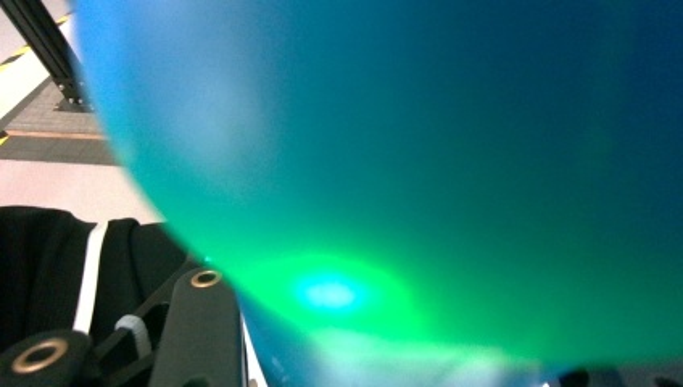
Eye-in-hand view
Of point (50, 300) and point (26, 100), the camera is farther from point (26, 100).
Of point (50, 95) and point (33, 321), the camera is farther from point (50, 95).
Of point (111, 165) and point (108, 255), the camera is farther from point (111, 165).
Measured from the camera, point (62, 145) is 1.42 meters away.
